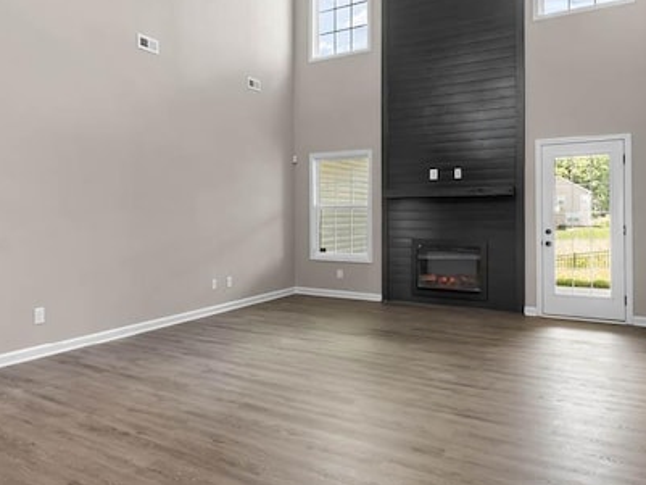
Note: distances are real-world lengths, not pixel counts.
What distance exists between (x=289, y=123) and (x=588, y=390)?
5634 mm

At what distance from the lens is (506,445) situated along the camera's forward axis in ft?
9.87

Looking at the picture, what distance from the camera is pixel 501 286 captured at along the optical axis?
23.3 ft

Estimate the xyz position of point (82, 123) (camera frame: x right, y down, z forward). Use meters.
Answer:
(-2.24, -1.11, 4.71)

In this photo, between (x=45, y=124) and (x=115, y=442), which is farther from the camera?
(x=45, y=124)

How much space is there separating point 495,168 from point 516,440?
4.61 metres

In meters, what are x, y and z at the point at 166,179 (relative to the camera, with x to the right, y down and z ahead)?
(-1.74, -0.70, 5.76)

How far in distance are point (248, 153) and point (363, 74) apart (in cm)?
208

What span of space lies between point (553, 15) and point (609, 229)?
2.60 metres

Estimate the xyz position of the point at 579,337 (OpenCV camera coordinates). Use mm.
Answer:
(2496, 934, 5735)

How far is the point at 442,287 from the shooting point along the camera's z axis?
24.6ft

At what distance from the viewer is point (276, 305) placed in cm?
731

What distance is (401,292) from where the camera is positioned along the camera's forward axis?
7741mm

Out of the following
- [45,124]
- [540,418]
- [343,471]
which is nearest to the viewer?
[343,471]

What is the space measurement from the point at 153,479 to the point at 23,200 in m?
2.86

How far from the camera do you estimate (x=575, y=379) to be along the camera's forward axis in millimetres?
4277

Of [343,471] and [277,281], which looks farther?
[277,281]

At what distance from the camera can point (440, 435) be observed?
3.09 meters

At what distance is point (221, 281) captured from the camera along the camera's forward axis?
669 centimetres

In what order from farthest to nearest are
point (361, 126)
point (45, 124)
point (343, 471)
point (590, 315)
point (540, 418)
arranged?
point (361, 126)
point (590, 315)
point (45, 124)
point (540, 418)
point (343, 471)

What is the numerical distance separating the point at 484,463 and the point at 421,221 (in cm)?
504

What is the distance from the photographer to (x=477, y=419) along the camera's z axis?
336 cm
